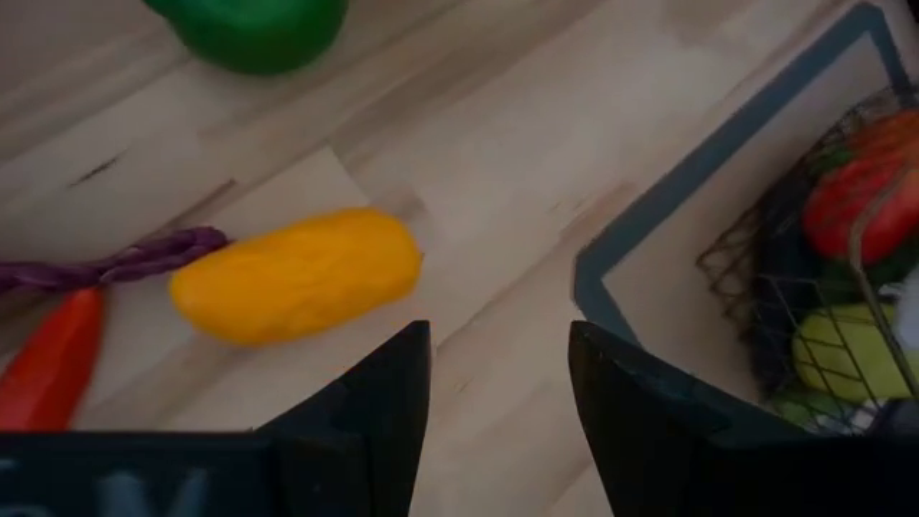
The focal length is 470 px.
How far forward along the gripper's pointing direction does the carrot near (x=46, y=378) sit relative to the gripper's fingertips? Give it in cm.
I'd say 7.7 cm.
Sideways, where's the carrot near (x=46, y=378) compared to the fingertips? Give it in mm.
Maybe 195 mm to the left.
